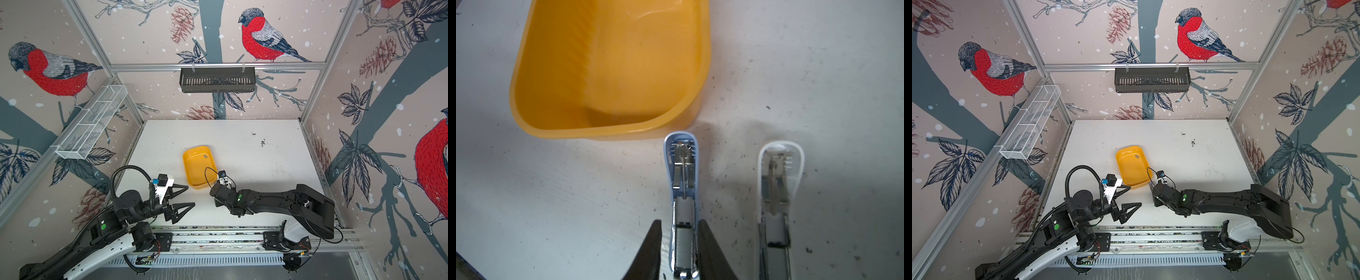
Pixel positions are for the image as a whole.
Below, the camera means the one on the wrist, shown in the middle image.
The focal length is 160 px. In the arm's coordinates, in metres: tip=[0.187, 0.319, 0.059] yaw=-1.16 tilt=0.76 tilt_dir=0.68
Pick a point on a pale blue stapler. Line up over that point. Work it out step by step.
Pale blue stapler: at (682, 184)
Where the gripper would land: (688, 215)
Gap right in the image ≈ -0.004 m
Gap up in the image ≈ 0.023 m
Image right, in the arm's axes = (cos(yaw), sin(yaw)) = (cos(-1.16), sin(-1.16)) = (0.399, -0.917)
Image up, in the arm's axes = (-sin(yaw), cos(yaw)) = (0.917, 0.399)
Move = gap right · image right + gap up · image up = -0.004 · (0.399, -0.917) + 0.023 · (0.917, 0.399) = (0.019, 0.013) m
Target = tip + move = (0.187, 0.319) + (0.019, 0.013) = (0.206, 0.332) m
Distance to move = √(0.019² + 0.013²) = 0.023 m
Lined up before the move (within 0.02 m)? 0.023 ≥ 0.02, so no
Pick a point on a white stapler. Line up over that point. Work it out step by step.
White stapler: at (775, 194)
Where the gripper would land: (688, 215)
Gap right in the image ≈ 0.065 m
Gap up in the image ≈ 0.016 m
Image right, in the arm's axes = (cos(yaw), sin(yaw)) = (cos(-1.16), sin(-1.16)) = (0.399, -0.917)
Image up, in the arm's axes = (-sin(yaw), cos(yaw)) = (0.917, 0.399)
Move = gap right · image right + gap up · image up = 0.065 · (0.399, -0.917) + 0.016 · (0.917, 0.399) = (0.041, -0.053) m
Target = tip + move = (0.187, 0.319) + (0.041, -0.053) = (0.228, 0.266) m
Distance to move = √(0.041² + (-0.053)²) = 0.067 m
Lined up before the move (within 0.02 m)? 0.067 ≥ 0.02, so no
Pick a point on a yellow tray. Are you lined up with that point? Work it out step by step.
Yellow tray: at (606, 132)
Where the gripper would land: (688, 215)
Gap right in the image ≈ -0.043 m
Gap up in the image ≈ 0.054 m
Image right, in the arm's axes = (cos(yaw), sin(yaw)) = (cos(-1.16), sin(-1.16)) = (0.399, -0.917)
Image up, in the arm's axes = (-sin(yaw), cos(yaw)) = (0.917, 0.399)
Move = gap right · image right + gap up · image up = -0.043 · (0.399, -0.917) + 0.054 · (0.917, 0.399) = (0.032, 0.061) m
Target = tip + move = (0.187, 0.319) + (0.032, 0.061) = (0.219, 0.380) m
Distance to move = √(0.032² + 0.061²) = 0.069 m
Lined up (within 0.02 m)? 0.069 ≥ 0.02, so no
